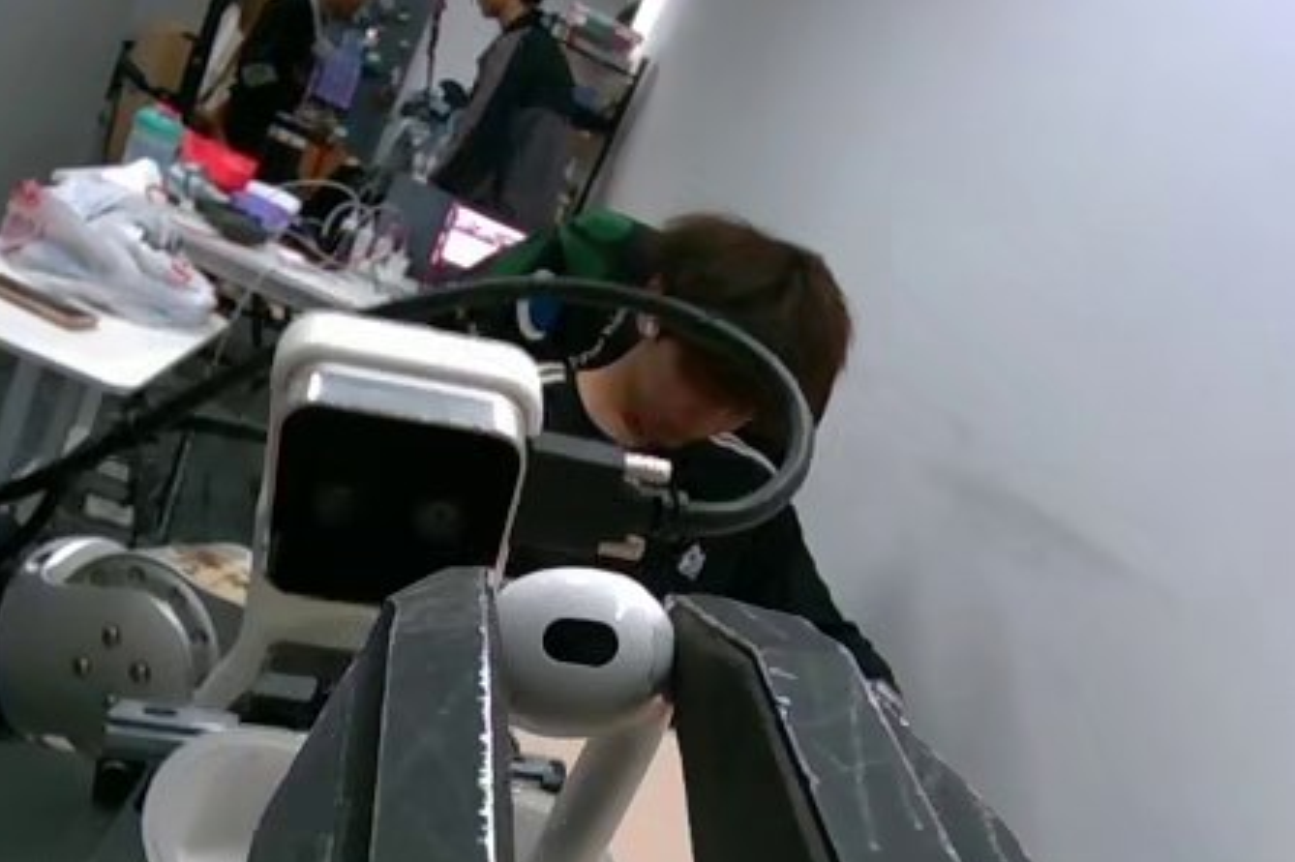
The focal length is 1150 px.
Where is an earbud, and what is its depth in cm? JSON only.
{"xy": [587, 639], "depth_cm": 10.0}
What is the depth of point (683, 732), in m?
0.10
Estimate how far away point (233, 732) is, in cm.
18.3
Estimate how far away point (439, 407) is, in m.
0.18
